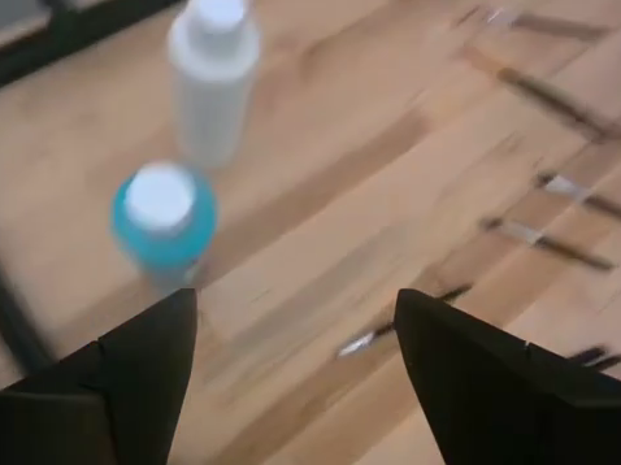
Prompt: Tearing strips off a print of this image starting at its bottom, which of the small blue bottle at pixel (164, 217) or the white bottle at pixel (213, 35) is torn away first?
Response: the small blue bottle

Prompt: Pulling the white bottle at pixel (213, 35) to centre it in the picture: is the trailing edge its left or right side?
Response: left

